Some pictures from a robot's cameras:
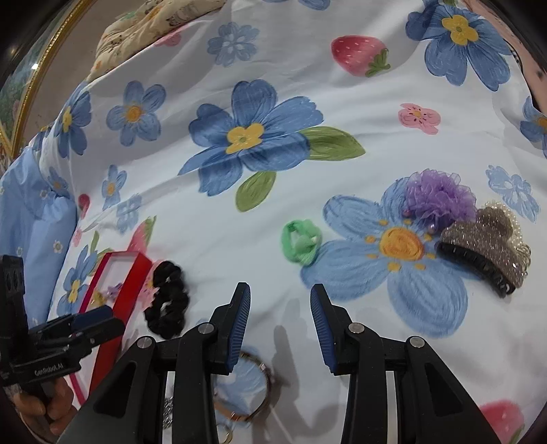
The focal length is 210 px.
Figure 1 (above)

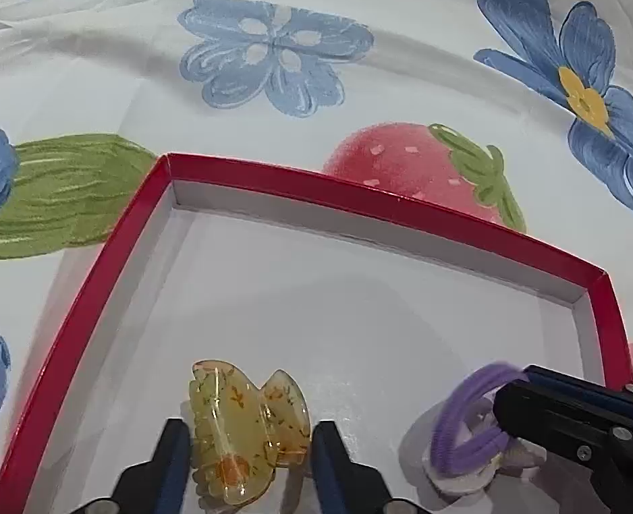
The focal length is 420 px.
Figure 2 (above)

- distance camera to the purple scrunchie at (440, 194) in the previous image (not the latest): 0.146 m
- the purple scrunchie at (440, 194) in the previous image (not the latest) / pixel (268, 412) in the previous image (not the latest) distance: 0.232 m
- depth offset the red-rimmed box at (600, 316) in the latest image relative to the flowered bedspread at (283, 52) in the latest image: -0.061 m
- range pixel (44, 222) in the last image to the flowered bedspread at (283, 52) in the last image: 0.162 m
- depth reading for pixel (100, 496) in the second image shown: 0.098 m
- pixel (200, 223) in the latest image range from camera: 0.169 m
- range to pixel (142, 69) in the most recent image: 0.200 m
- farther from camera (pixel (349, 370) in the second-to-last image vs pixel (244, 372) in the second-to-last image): pixel (244, 372) in the second-to-last image
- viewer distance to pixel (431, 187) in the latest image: 0.205 m
